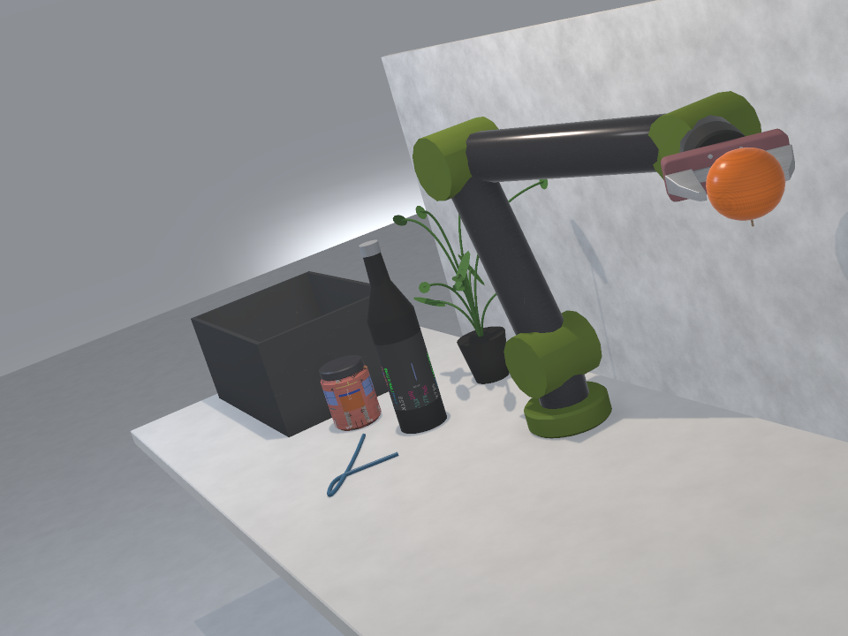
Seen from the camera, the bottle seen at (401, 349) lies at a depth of 6 feet.
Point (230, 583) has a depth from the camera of 10 feet.
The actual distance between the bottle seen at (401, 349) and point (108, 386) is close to 12 feet.
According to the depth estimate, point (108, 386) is 17 feet from the camera.
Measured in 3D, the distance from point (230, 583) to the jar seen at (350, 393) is 4 feet.
